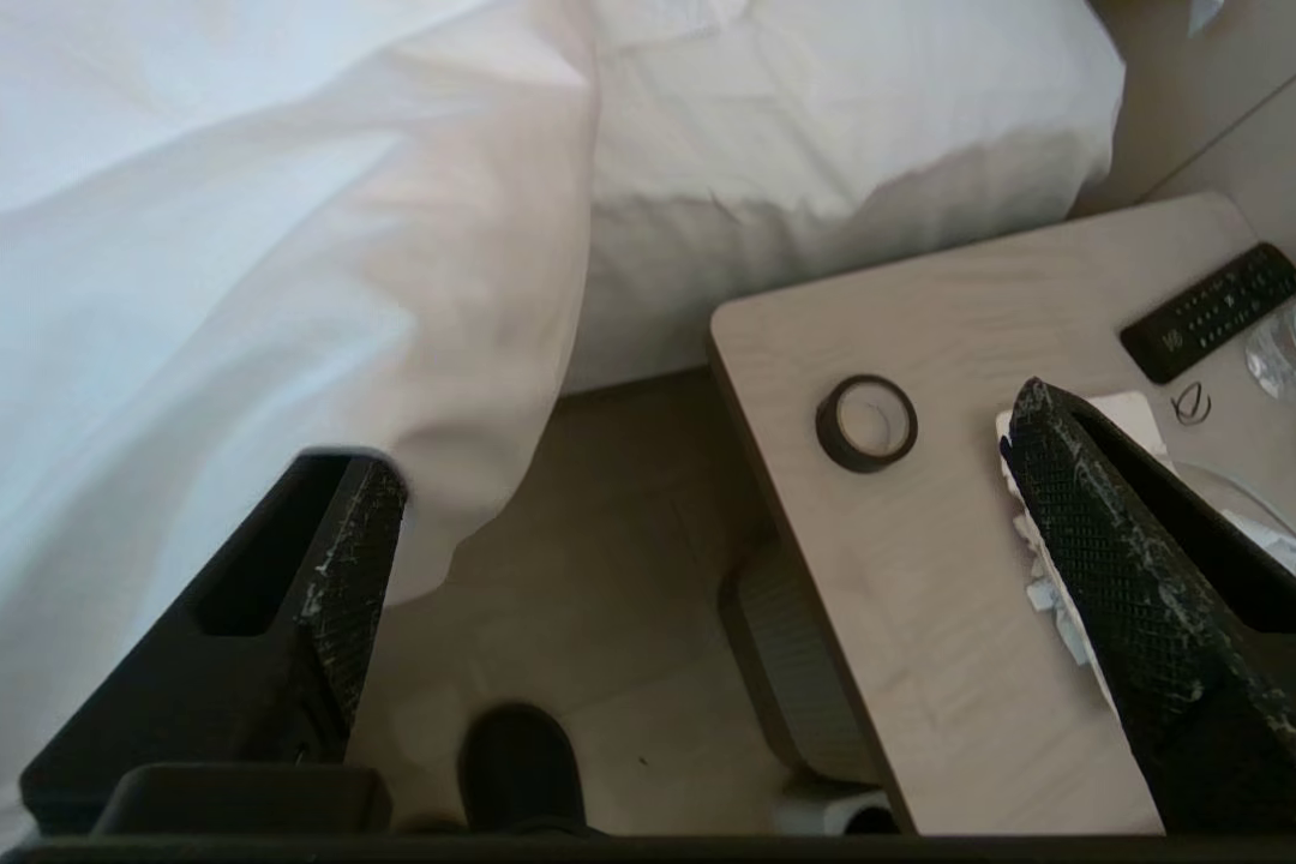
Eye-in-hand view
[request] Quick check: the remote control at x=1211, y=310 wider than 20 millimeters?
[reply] Yep
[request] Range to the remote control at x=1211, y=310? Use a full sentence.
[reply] In camera coordinates, the remote control at x=1211, y=310 has a depth of 541 millimeters.
